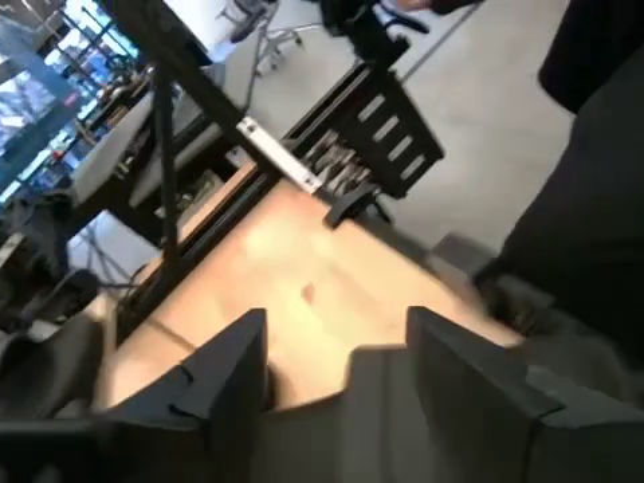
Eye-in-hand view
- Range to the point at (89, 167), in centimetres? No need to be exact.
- 112 centimetres
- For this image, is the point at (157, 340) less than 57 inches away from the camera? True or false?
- true
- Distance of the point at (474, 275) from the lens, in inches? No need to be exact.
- 11 inches
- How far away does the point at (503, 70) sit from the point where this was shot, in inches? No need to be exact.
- 76 inches
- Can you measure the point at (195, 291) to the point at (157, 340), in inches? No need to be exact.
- 3 inches
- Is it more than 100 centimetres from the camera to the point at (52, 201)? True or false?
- false
